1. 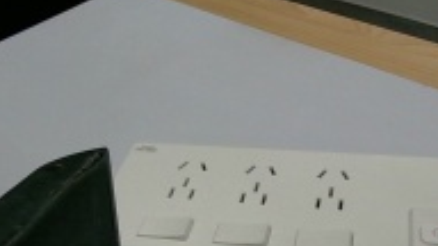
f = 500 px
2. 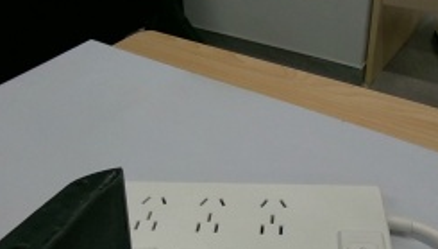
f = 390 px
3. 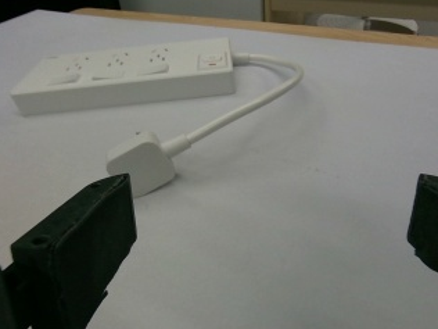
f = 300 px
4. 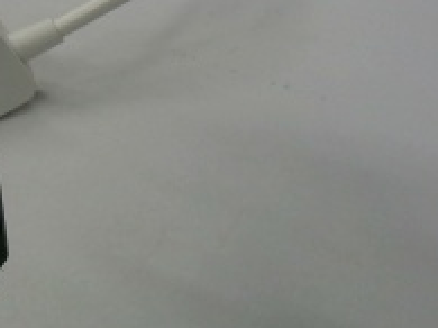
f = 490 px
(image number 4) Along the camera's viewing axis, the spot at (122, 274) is 5.7 inches out.
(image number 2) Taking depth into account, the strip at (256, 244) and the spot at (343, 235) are 2.2 inches apart.
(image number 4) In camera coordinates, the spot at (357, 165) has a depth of 6.7 inches.
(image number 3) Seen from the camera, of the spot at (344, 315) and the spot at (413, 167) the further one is the spot at (413, 167).
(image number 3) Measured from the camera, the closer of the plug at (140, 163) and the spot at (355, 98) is the plug at (140, 163).
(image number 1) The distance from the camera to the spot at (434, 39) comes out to 58.9 inches.
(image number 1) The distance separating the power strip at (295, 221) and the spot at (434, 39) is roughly 56.0 inches.
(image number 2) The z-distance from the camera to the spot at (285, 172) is 12.9 inches.
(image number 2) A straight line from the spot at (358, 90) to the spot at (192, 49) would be 10.0 inches long.
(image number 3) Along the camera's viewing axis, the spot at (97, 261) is 2.9 inches out.
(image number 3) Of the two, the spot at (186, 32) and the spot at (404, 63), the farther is the spot at (186, 32).
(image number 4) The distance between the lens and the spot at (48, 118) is 7.3 inches.
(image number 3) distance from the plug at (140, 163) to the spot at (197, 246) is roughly 2.5 inches
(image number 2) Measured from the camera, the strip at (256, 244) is 9.6 inches away.
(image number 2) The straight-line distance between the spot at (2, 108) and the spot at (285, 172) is 13.6 inches.
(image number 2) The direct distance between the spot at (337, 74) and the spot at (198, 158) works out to 51.0 inches.
